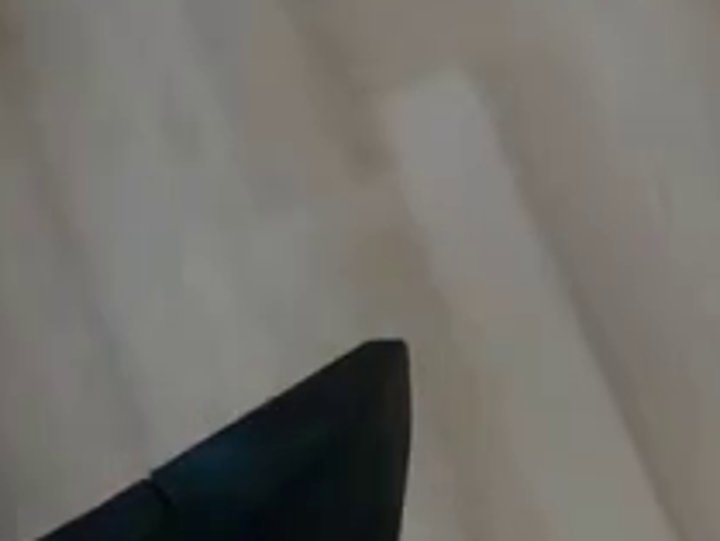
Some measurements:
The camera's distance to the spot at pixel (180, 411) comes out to 9.3 inches.
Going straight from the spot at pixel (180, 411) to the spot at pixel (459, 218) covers 2.6 inches.
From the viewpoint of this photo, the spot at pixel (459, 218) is 9.0 inches away.
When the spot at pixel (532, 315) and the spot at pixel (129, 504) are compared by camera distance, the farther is the spot at pixel (532, 315).
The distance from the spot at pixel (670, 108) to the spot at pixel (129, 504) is 6.8 inches.
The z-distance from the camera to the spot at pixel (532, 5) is 8.9 inches.
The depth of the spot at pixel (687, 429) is 8.9 inches.
